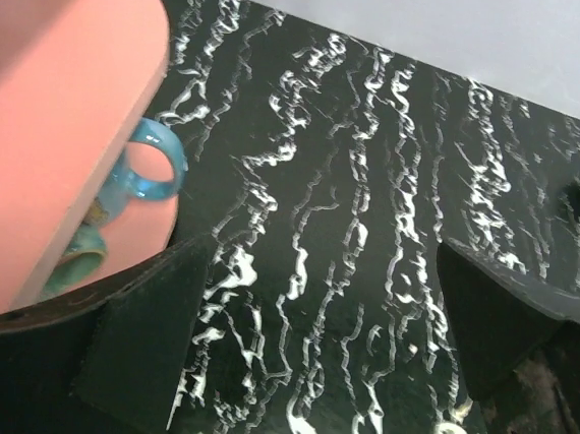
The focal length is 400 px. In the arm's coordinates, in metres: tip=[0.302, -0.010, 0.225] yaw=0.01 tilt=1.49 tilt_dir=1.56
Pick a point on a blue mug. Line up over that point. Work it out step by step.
Blue mug: pixel (153, 160)
Going straight down, the gripper lands at: (251, 368)
Offset right in the picture ~ -0.113 m
Offset up in the picture ~ 0.163 m
Picture right, in the arm's axes = (cos(yaw), sin(yaw)) = (cos(0.01), sin(0.01)) = (1.000, 0.010)
Picture up, in the arm's axes = (-sin(yaw), cos(yaw)) = (-0.010, 1.000)
Move = offset right * picture right + offset up * picture up = -0.113 * (1.000, 0.010) + 0.163 * (-0.010, 1.000) = (-0.115, 0.162) m
New position = tip + move = (0.302, -0.010) + (-0.115, 0.162) = (0.187, 0.152) m
Distance to move = sqrt((-0.115)**2 + 0.162**2) = 0.199 m
Already lined up (within 0.02 m)? 0.199 >= 0.02, so no
